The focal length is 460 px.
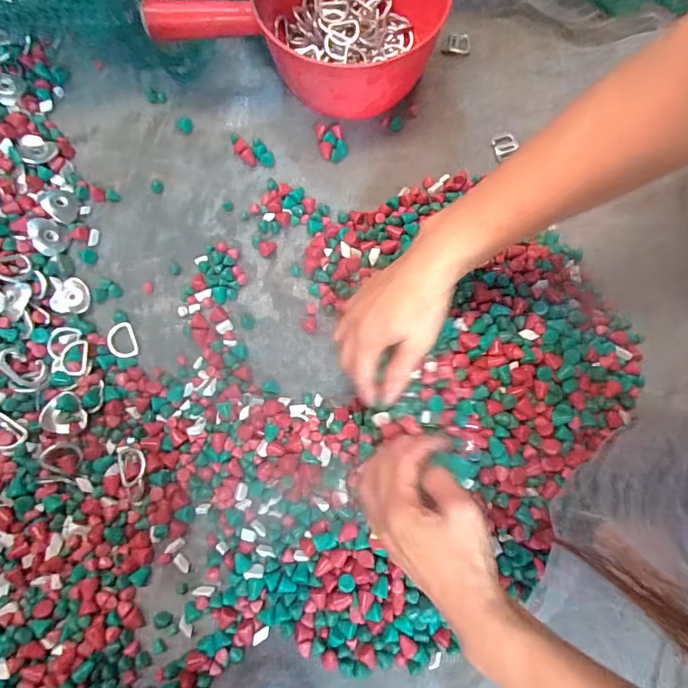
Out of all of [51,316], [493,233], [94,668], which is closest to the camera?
[493,233]

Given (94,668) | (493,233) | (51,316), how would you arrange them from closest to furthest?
(493,233) < (94,668) < (51,316)

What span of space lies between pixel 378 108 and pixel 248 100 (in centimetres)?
14.5

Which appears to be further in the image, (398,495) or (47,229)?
(47,229)

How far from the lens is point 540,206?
28.6 centimetres

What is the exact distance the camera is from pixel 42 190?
445mm

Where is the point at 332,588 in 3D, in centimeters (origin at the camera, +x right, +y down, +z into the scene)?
(-1.0, 20.4, 38.0)

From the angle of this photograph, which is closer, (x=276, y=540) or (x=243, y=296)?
(x=276, y=540)

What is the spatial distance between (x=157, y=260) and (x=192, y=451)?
0.619ft

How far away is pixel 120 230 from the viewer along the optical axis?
454 millimetres

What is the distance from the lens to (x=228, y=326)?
17.16 inches

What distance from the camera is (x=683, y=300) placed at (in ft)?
1.414

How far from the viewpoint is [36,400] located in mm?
398

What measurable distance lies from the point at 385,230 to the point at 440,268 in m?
0.145

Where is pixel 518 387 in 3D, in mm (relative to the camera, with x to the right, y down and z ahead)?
(149, 37, 387)

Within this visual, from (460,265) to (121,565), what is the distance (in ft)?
1.192

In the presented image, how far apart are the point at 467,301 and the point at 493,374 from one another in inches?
2.71

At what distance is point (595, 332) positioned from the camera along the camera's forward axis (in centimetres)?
42.9

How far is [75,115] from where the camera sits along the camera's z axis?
0.484m

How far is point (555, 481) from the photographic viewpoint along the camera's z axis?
38.5 cm

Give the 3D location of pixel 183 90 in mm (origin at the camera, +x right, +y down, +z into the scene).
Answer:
(-172, -272, 488)

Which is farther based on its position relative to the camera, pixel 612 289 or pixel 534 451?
pixel 612 289

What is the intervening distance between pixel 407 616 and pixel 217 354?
0.275 m
